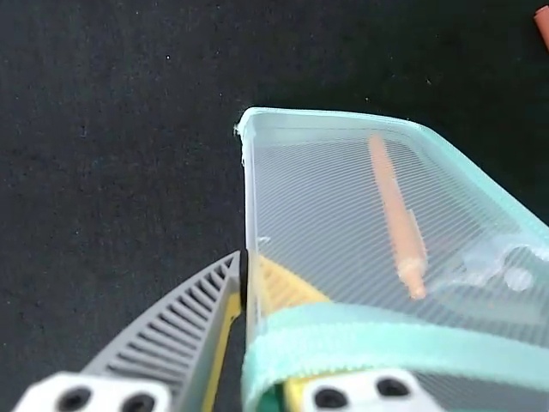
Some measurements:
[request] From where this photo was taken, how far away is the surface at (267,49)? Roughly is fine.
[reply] About 25 cm.
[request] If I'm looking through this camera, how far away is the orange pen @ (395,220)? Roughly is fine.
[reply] About 22 cm.
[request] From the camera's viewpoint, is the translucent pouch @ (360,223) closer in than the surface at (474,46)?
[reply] Yes.
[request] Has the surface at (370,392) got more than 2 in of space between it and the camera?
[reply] Yes.
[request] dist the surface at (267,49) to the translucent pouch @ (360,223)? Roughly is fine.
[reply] About 13 cm.
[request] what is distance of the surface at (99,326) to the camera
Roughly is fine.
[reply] About 28 cm.
